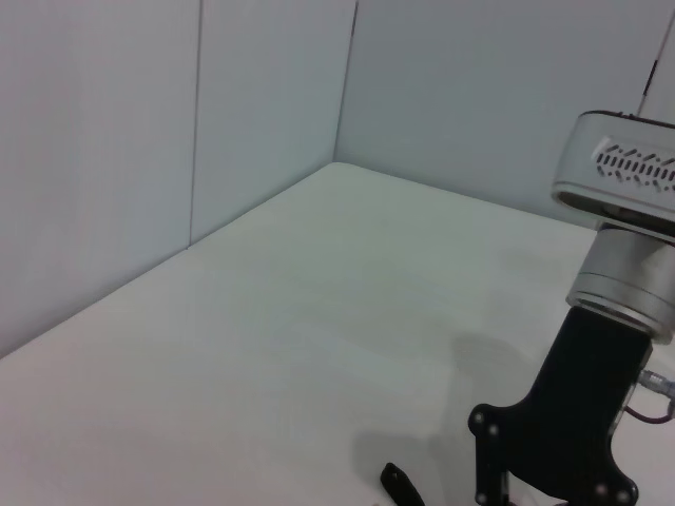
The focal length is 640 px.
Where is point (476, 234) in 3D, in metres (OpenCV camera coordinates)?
(0.183, -0.027, 0.810)

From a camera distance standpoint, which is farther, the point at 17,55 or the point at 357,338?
the point at 357,338

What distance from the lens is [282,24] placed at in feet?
2.32

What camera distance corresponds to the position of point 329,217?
790mm

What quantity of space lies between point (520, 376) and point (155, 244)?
35.6 cm

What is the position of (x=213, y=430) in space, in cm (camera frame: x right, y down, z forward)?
(-8.0, 12.0, 44.2)

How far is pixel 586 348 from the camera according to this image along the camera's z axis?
1.137 ft

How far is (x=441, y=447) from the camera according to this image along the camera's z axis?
18.10 inches

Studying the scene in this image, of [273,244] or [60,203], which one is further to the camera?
[273,244]

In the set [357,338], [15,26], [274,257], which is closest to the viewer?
[15,26]

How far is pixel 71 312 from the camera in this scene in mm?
540

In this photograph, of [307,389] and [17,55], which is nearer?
[17,55]

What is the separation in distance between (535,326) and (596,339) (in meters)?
0.29

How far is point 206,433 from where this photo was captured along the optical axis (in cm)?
43.9

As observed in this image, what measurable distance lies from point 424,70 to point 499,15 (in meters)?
0.12

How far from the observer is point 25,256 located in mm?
475

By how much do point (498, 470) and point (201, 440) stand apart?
0.19 m

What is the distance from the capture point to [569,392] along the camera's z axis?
34.6cm

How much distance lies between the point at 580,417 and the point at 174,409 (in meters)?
0.27

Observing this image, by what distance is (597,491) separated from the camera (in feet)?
1.08

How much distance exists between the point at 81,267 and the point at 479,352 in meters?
0.35

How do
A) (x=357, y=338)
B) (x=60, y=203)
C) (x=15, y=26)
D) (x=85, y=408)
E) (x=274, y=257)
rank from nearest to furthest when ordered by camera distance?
(x=15, y=26) → (x=85, y=408) → (x=60, y=203) → (x=357, y=338) → (x=274, y=257)

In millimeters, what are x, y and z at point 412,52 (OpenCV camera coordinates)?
(113, -280, 886)
